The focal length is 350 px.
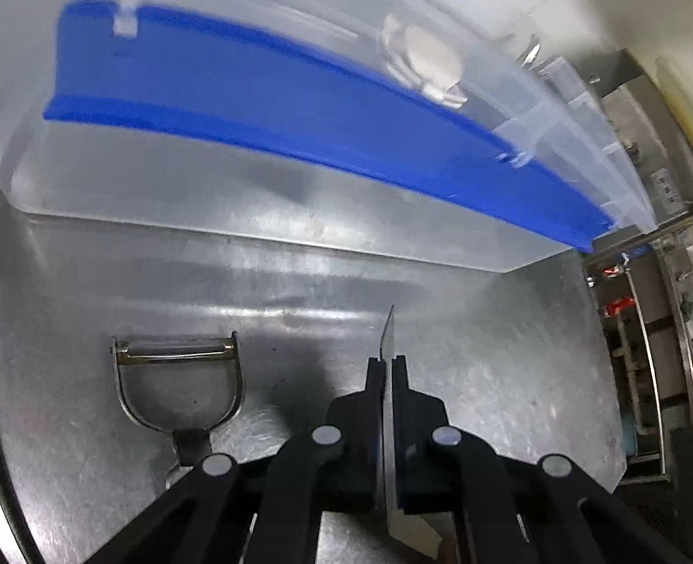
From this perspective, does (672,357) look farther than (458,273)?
Yes

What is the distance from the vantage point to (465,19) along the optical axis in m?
0.33

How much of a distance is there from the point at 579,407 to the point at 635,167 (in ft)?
1.19

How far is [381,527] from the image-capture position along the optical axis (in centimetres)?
17.6

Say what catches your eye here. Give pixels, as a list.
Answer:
- box (218,189)

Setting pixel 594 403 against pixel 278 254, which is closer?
pixel 278 254

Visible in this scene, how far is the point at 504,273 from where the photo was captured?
1.106ft

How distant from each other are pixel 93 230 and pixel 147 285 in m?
0.05

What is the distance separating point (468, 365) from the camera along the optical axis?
0.870 feet

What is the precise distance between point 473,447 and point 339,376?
13.8cm

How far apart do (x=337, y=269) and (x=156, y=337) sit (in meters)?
0.12

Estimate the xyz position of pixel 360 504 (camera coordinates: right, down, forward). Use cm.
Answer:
(0.2, 5.1, 7.0)

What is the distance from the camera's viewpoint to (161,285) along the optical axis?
6.68 inches

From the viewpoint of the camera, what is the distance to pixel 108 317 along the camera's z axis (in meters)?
0.15

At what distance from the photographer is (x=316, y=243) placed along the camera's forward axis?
0.23 meters

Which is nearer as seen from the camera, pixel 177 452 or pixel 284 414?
pixel 177 452

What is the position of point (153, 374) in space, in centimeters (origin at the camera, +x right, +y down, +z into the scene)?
(-9.7, 4.5, 15.3)

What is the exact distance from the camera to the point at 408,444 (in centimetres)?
8.3
